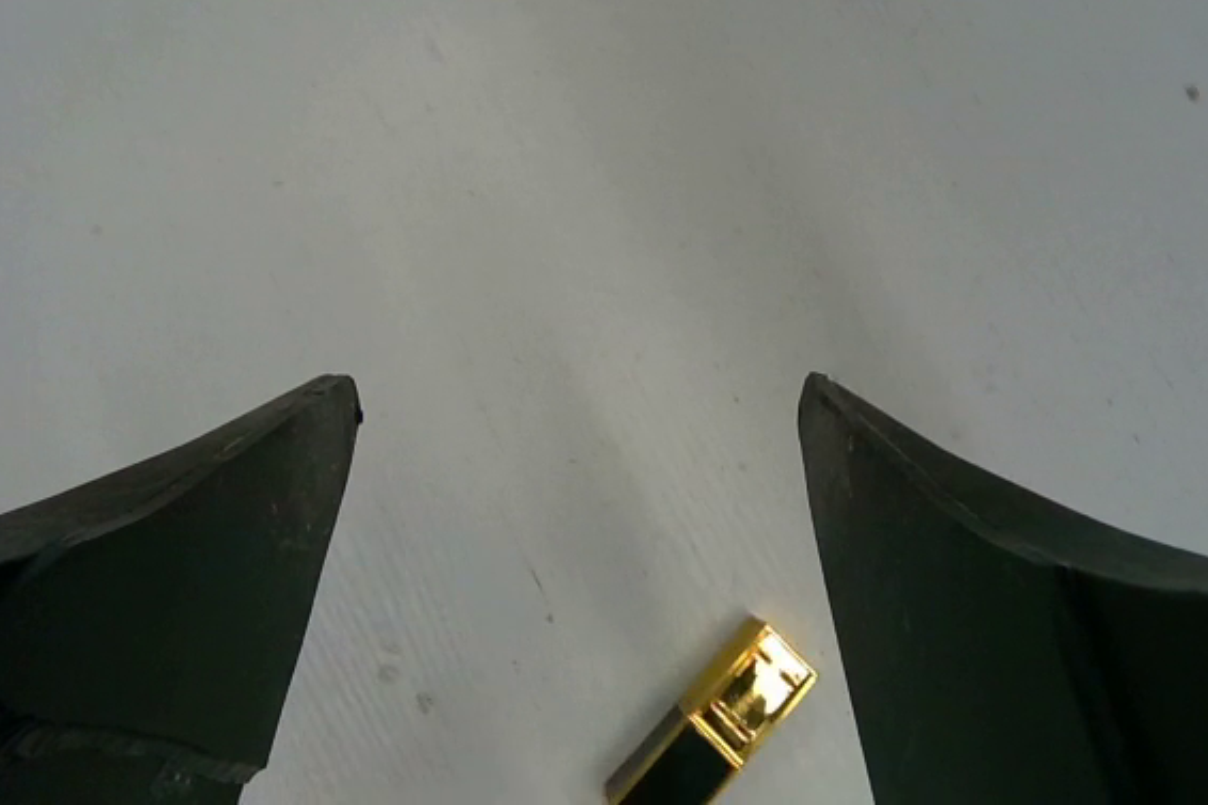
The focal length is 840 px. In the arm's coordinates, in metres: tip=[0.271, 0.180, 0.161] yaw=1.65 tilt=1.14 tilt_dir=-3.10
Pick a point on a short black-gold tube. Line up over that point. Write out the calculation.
Short black-gold tube: at (713, 735)
Going straight down, the gripper lands at: (562, 459)
Error right in the picture ≈ 0.047 m
Error up in the picture ≈ -0.085 m
Picture right, in the arm's axes = (cos(yaw), sin(yaw)) = (cos(1.65), sin(1.65)) = (-0.079, 0.997)
Picture up, in the arm's axes = (-sin(yaw), cos(yaw)) = (-0.997, -0.079)
Move = error right * picture right + error up * picture up = 0.047 * (-0.079, 0.997) + (-0.085) * (-0.997, -0.079) = (0.081, 0.054) m
Goal = tip + move = (0.271, 0.180) + (0.081, 0.054) = (0.352, 0.234) m
Length of the move = sqrt(0.081^2 + 0.054^2) = 0.097 m
Lined up before the move (within 0.02 m)? 0.097 >= 0.02, so no
